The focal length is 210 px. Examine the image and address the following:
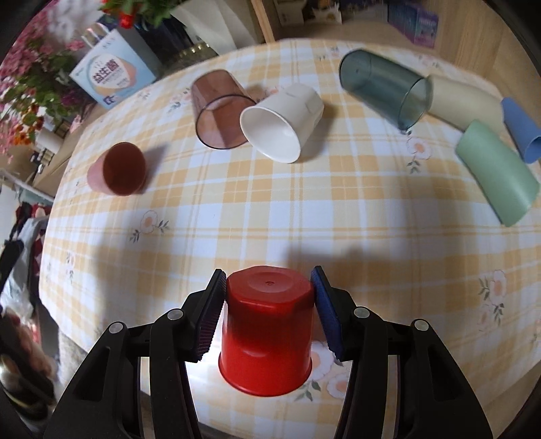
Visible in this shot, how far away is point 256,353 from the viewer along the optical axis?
3.46 inches

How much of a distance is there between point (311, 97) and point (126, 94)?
64.8 centimetres

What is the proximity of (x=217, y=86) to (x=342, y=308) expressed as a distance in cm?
21.8

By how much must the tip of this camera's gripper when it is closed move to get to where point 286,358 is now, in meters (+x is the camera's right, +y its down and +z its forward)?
(0.009, 0.031, -0.040)

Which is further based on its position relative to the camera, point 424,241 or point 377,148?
point 377,148

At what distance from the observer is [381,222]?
160mm

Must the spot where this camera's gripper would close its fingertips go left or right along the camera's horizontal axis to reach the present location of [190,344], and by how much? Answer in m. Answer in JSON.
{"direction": "left", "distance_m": 0.028}

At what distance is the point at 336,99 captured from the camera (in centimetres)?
21.4

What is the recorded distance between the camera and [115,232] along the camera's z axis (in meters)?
0.239

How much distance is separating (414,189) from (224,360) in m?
0.204

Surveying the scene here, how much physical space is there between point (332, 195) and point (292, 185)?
3.8 cm

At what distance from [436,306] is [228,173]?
0.239 meters

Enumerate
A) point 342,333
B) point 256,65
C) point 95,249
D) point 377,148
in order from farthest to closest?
point 256,65 → point 95,249 → point 377,148 → point 342,333

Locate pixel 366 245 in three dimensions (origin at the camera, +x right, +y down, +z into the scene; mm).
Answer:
(82, 17, 158)

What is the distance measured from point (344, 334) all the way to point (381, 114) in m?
0.229

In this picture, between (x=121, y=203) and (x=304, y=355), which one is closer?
(x=304, y=355)

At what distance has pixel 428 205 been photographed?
15.1cm

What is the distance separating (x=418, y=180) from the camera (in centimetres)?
16.0

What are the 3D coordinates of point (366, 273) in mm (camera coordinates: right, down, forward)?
(80, 39, 152)

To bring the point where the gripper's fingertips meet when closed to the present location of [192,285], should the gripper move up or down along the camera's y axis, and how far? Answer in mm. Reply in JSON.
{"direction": "down", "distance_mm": 22}

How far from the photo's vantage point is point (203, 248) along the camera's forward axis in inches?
7.67

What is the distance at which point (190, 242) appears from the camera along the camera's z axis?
0.657 ft

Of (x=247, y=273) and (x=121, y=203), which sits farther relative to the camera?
(x=121, y=203)

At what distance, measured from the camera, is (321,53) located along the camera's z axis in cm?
25.7

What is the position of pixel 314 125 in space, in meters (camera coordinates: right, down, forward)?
(0.046, -0.095, 0.180)

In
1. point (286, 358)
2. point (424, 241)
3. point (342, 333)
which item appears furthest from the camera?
point (424, 241)

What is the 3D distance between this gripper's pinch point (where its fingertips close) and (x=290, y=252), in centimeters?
4.9
